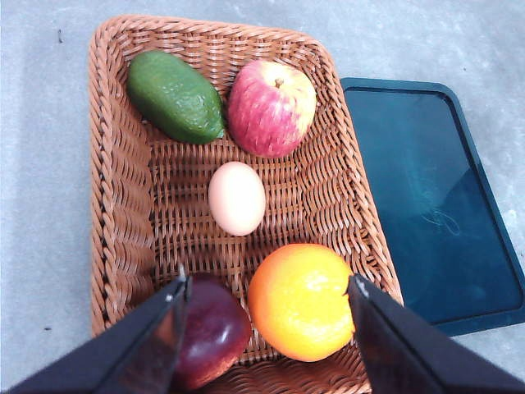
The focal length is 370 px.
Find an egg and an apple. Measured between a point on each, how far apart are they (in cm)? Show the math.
Egg: at (236, 198), depth: about 27.3 cm
Apple: at (271, 107), depth: about 27.6 cm
Difference across the image: about 7.1 cm
Depth difference = 27.6 - 27.3 = 0.3 cm
Total distance = sqrt(difference across the image^2 + depth difference^2) = sqrt(7.1^2 + 0.3^2) = 7.1 cm
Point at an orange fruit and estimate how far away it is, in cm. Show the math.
Location: (301, 301)
Edges: (297, 244), (303, 360)
Apparent size = sqrt((303 - 297)^2 + (360 - 244)^2) = 116 px
Actual size: about 7.5 cm
Depth = focal length * actual size / apparent size = 370 * 7.5 / 116 = 23.9 cm
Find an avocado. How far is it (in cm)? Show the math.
Location: (176, 98)
Edges: (155, 125), (197, 72)
Apparent size = sqrt((197 - 155)^2 + (125 - 72)^2) = 68 px
Actual size: about 5.3 cm
Depth = focal length * actual size / apparent size = 370 * 5.3 / 68 = 28.8 cm
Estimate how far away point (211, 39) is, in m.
0.314
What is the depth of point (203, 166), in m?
0.319
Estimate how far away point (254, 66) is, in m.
0.291
